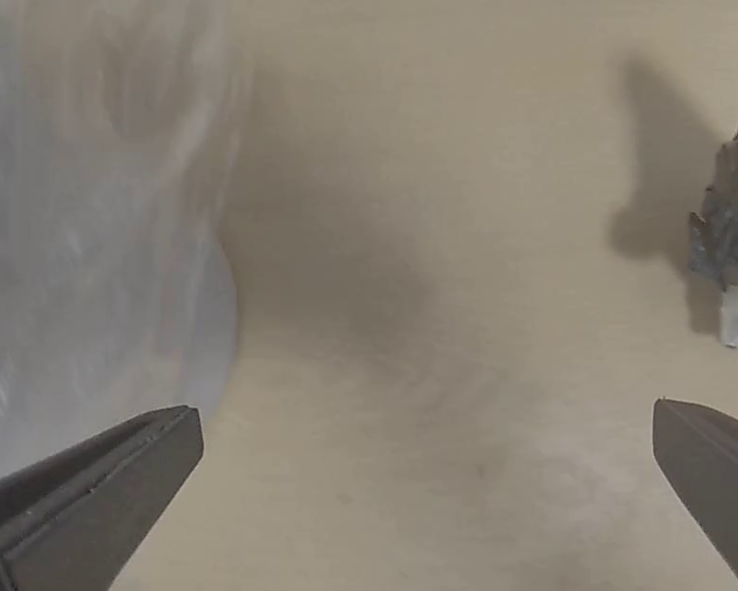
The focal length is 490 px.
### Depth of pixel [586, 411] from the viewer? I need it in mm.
260 mm

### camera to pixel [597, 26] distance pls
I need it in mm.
289 mm

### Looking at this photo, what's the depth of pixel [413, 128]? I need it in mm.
296 mm

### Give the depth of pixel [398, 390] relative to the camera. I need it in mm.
276 mm

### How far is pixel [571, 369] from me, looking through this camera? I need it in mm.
265 mm

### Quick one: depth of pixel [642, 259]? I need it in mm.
266 mm

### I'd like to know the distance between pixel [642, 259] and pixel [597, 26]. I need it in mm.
171 mm

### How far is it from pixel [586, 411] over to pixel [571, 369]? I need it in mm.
25 mm

